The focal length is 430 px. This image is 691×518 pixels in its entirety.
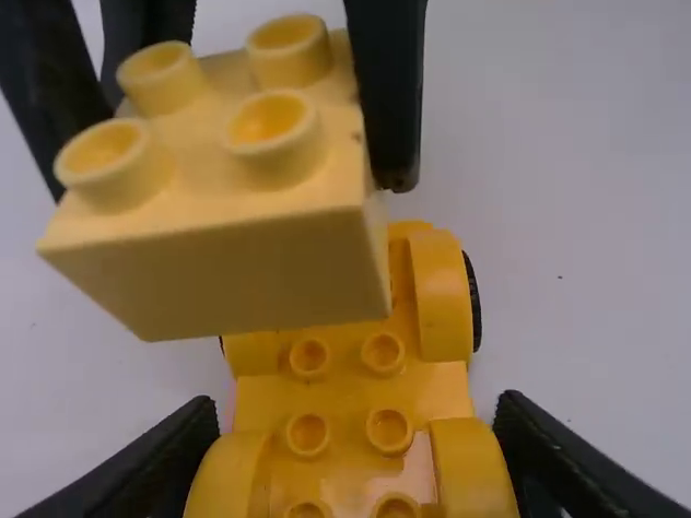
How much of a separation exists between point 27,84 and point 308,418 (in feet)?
0.209

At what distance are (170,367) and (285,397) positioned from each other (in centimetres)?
5.6

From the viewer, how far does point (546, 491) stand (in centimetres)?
7.0

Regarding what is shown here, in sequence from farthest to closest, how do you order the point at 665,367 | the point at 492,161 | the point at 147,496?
the point at 492,161, the point at 665,367, the point at 147,496

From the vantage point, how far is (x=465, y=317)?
0.081 metres

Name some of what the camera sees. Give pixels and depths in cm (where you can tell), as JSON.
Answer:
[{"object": "black wheel", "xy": [475, 302]}, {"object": "pale yellow brick", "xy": [220, 258], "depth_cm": 4.2}]

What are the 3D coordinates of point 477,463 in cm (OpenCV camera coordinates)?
(2.1, 3.2, 6.6)

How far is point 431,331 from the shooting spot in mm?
82

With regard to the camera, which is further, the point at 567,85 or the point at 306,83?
the point at 567,85

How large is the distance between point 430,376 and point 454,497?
23mm

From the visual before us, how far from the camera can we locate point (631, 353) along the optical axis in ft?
0.358

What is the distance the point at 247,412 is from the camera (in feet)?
0.276

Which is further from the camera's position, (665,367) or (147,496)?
(665,367)

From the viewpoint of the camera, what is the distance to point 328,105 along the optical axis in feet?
0.152

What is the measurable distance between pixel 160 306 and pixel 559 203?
0.434 ft

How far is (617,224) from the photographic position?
133mm

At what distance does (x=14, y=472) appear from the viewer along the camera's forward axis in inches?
4.42

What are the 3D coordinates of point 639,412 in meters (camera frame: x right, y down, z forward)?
(0.071, 0.037, 0.101)
